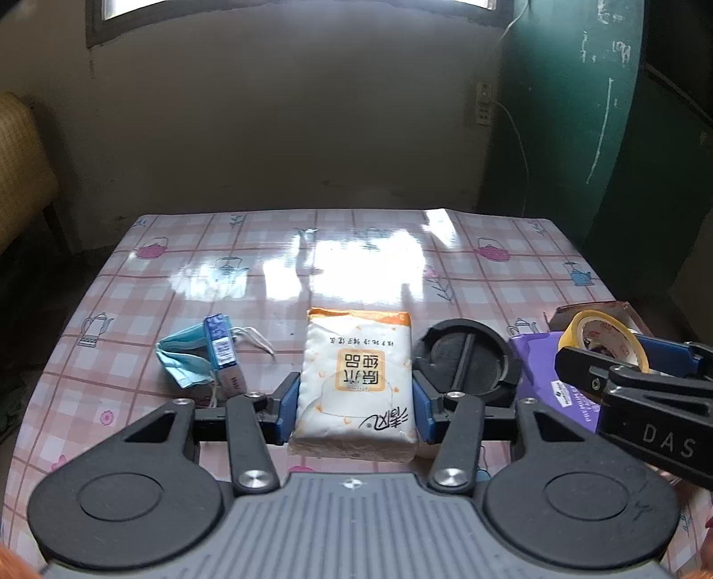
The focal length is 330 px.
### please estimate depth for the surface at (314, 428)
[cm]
12.2 centimetres from the camera.

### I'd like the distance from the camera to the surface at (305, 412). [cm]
The surface at (305, 412) sits about 12.6 centimetres away.

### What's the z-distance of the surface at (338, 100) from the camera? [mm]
It's about 930 millimetres away.

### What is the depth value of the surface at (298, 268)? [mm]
It's roughly 472 millimetres from the lens.

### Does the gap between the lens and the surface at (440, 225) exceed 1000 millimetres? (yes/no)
No.

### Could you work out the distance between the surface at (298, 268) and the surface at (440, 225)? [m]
That's roughly 0.274 metres.

